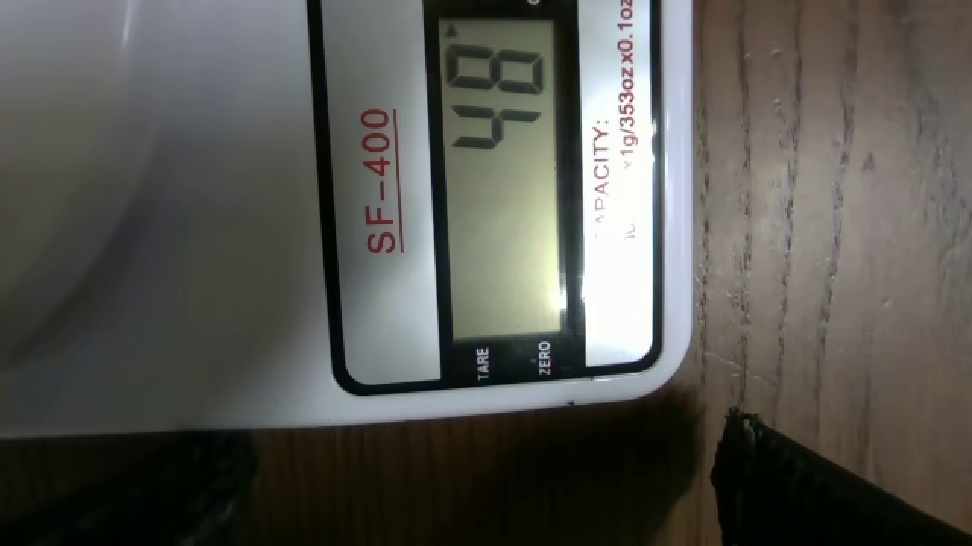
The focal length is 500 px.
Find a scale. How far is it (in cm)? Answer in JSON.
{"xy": [392, 251], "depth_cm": 8.3}
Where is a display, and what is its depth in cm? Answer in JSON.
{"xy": [497, 52], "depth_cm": 8.4}
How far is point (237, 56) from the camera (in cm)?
7.8
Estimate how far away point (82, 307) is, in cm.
7.8
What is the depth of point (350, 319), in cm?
8.3
